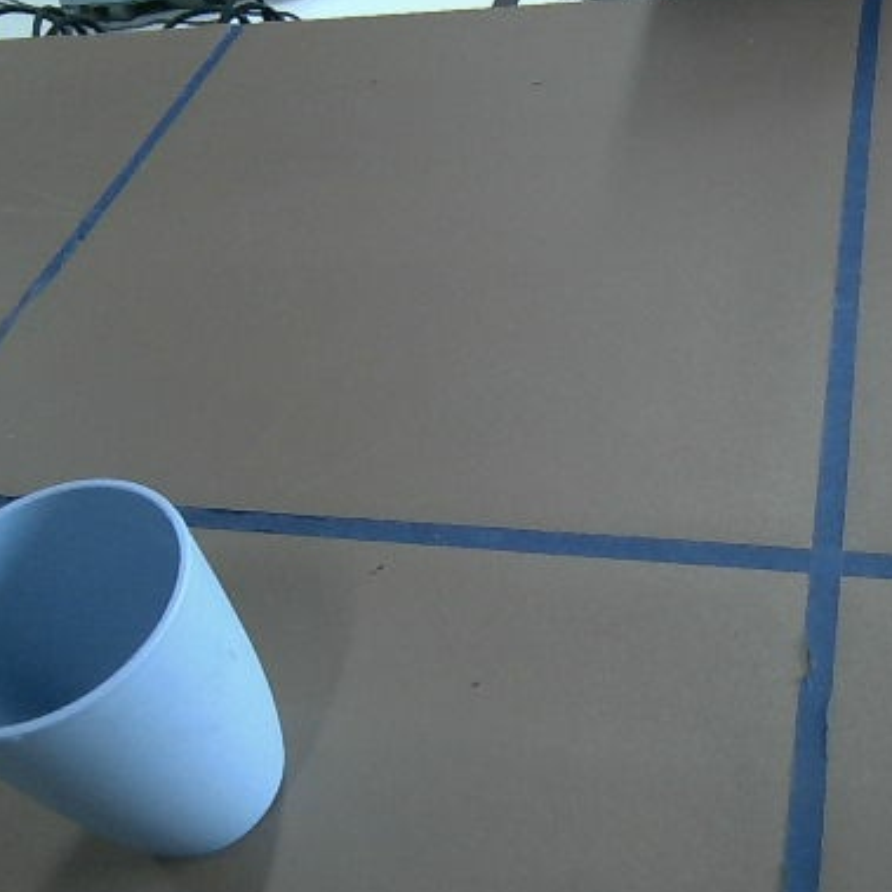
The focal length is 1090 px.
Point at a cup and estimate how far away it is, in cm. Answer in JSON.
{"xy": [71, 646], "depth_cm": 33.9}
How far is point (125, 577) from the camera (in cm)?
32.4
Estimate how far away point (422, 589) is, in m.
0.39
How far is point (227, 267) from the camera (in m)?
0.54
